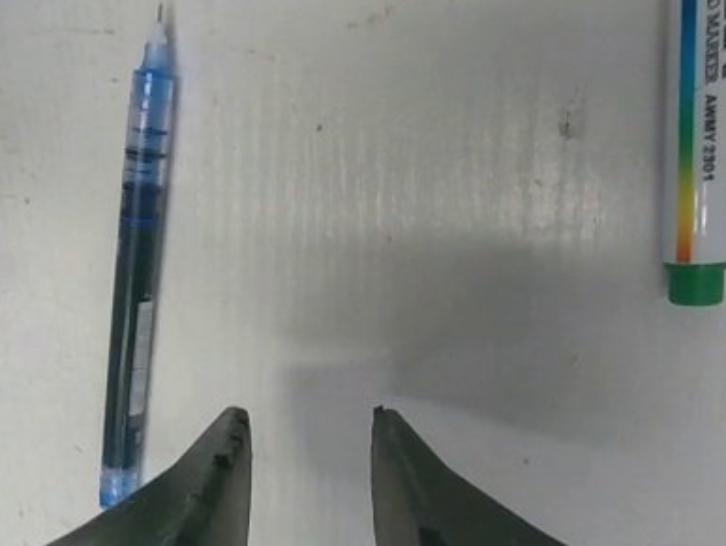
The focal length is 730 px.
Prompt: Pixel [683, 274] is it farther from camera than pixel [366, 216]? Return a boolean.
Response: false

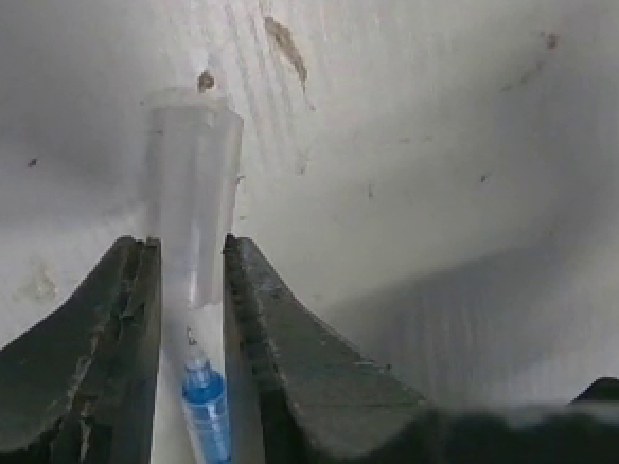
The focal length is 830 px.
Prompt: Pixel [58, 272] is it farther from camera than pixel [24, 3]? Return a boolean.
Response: true

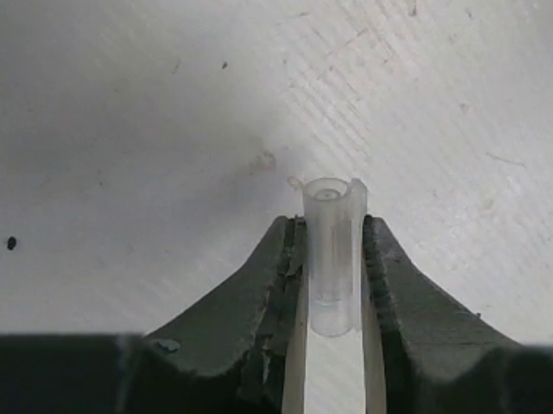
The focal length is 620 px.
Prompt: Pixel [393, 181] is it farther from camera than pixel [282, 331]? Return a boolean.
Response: true

